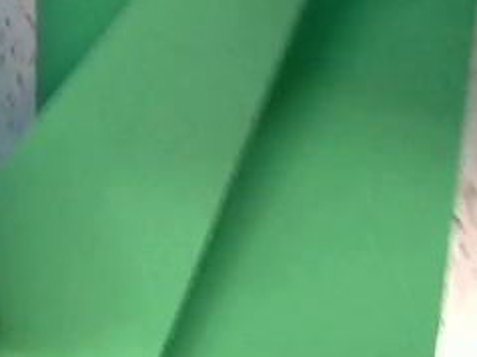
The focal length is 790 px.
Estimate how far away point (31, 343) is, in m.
0.165
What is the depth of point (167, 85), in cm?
13.3
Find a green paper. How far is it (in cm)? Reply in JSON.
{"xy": [79, 243], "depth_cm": 15.1}
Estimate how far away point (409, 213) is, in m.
0.133
